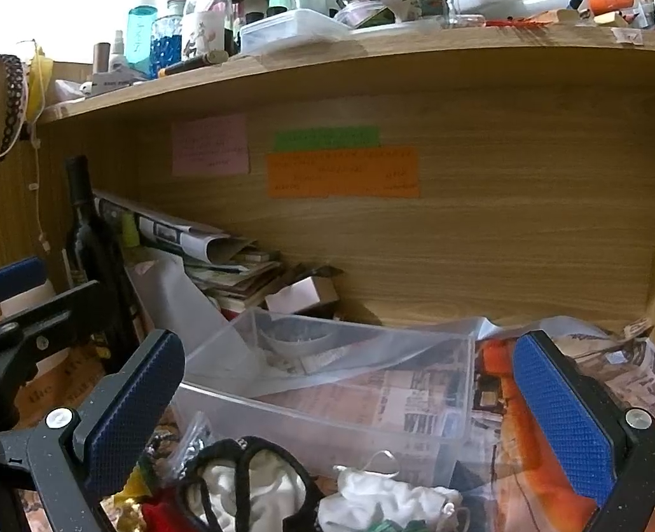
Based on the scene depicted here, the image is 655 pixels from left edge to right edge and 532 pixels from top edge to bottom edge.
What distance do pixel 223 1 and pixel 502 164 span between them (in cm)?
35.0

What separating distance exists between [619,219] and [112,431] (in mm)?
502

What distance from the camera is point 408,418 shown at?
0.363m

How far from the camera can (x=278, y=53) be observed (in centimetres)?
24.9

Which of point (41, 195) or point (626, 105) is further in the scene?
point (41, 195)

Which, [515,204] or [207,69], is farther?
[515,204]

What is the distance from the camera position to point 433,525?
0.204 metres

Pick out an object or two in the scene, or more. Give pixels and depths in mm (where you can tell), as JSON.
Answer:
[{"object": "black-rimmed white mask", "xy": [256, 504], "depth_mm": 232}, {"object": "clear bin", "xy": [332, 377]}]

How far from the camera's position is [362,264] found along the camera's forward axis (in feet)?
1.679

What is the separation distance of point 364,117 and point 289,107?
104 millimetres

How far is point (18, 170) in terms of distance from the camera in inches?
14.97

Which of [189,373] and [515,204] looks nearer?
[189,373]

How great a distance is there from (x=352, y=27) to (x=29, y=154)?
440 millimetres

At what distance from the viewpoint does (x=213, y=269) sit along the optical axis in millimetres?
472

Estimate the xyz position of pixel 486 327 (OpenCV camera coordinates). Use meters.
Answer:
(0.201, 0.082, 0.466)

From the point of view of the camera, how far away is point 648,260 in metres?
0.366

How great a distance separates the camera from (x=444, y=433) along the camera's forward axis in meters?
0.335

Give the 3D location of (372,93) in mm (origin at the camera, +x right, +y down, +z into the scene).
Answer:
(51, -200, 422)
